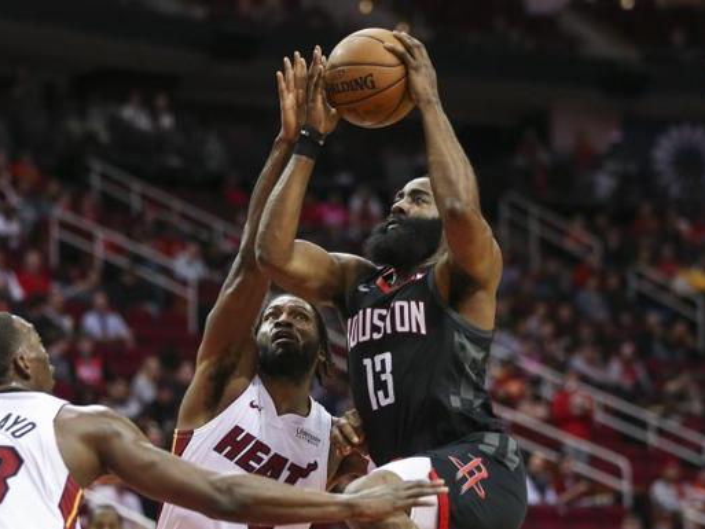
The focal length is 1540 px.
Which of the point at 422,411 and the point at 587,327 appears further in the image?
the point at 587,327

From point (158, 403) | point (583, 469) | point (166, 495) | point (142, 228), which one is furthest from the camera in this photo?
point (142, 228)

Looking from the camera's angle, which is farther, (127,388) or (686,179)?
(686,179)

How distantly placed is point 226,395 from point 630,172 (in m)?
20.0

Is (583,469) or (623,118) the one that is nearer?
(583,469)

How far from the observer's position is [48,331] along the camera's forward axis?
12.3 m

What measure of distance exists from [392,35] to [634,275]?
1654 centimetres

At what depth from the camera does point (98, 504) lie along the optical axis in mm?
10172

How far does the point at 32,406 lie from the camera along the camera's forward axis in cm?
452

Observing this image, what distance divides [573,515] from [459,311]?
26.2 ft

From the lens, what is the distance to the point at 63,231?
16.8 metres

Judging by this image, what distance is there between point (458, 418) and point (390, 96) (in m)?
1.18

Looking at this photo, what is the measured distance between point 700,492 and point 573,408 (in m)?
1.62

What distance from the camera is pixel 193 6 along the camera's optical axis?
22.1 metres

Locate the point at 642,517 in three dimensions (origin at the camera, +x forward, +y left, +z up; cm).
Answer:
(1350, -254, -222)

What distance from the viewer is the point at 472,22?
25600mm

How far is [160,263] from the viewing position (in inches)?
631

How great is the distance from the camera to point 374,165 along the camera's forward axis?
23.3 metres

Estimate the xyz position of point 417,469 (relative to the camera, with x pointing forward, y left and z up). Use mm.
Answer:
(5007, -210, -666)

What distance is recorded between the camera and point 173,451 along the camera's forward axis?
6105 millimetres

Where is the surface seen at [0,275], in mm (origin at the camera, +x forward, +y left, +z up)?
(13445, 3069, -96)

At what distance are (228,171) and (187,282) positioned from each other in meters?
5.20

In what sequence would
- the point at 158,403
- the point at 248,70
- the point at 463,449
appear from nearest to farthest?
1. the point at 463,449
2. the point at 158,403
3. the point at 248,70
